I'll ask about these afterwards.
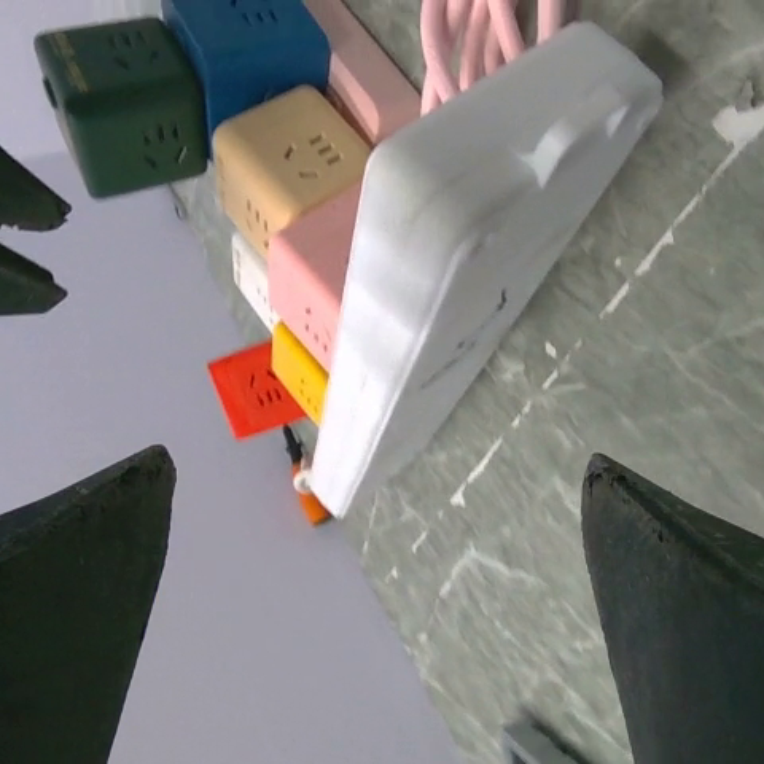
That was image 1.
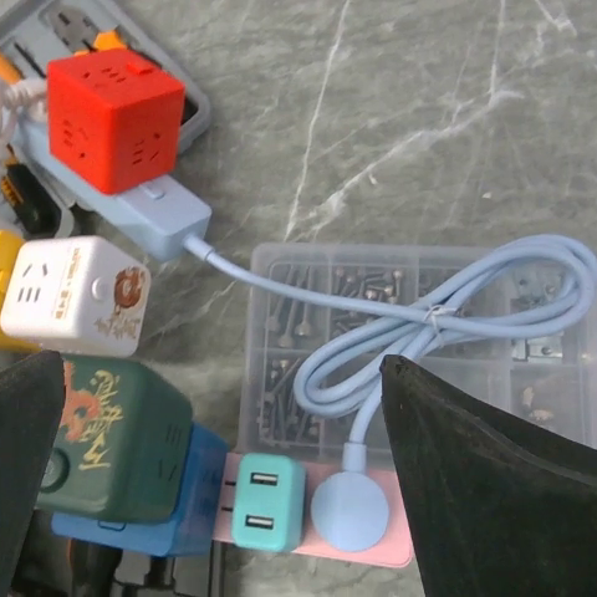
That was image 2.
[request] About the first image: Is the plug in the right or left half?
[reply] left
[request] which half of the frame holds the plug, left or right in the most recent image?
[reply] left
